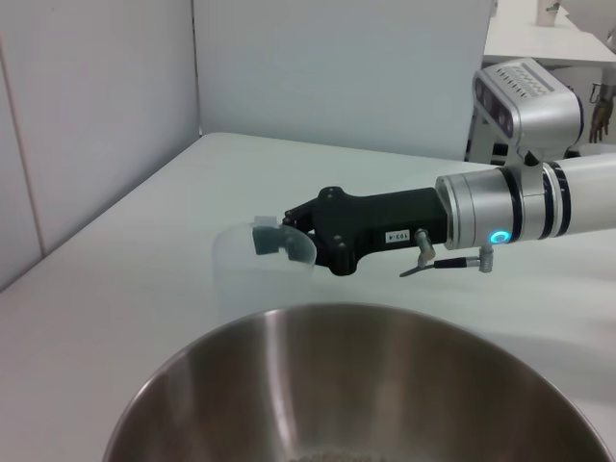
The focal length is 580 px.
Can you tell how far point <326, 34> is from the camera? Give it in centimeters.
approximately 77.1 centimeters

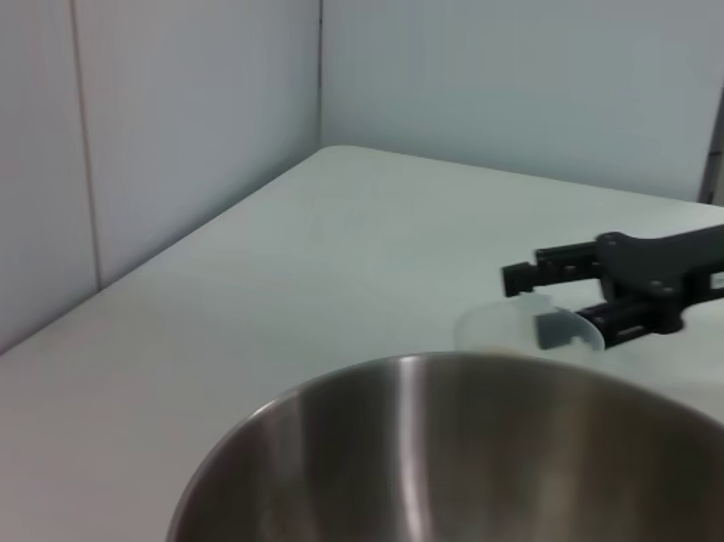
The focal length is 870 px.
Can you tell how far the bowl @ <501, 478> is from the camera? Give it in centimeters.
approximately 38.1 centimeters

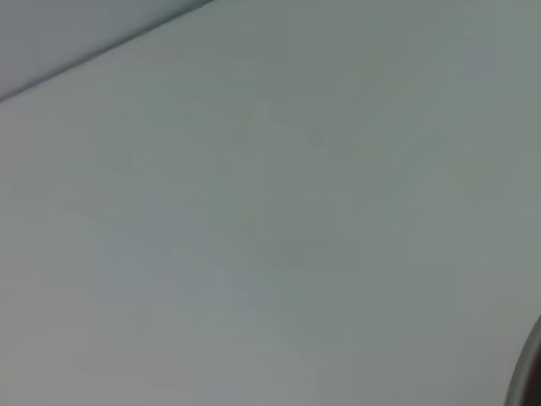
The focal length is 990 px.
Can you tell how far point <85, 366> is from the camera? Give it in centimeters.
approximately 31.3 centimeters

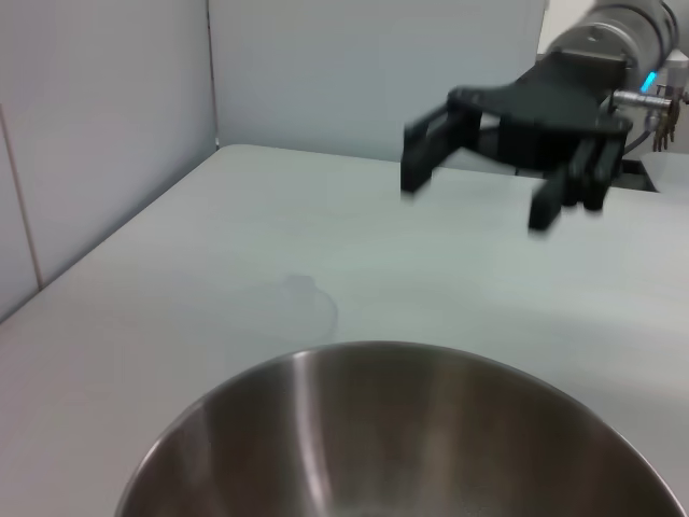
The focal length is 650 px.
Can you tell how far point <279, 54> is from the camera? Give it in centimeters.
approximately 80.2 centimeters

